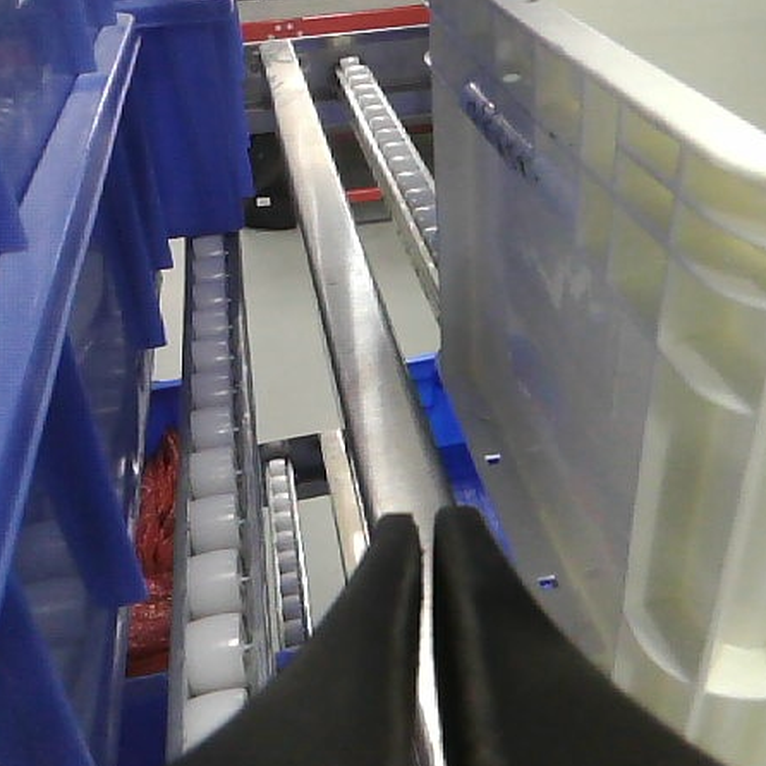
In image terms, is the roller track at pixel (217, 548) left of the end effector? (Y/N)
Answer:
Y
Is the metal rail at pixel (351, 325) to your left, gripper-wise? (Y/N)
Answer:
Y
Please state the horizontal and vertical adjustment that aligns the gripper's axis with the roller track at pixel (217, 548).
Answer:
9.2 cm to the left and 15.2 cm down
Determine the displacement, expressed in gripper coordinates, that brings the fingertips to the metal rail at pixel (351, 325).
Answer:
3.3 cm to the left, 7.3 cm down and 30.7 cm forward
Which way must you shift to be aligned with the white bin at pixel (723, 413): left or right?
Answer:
right
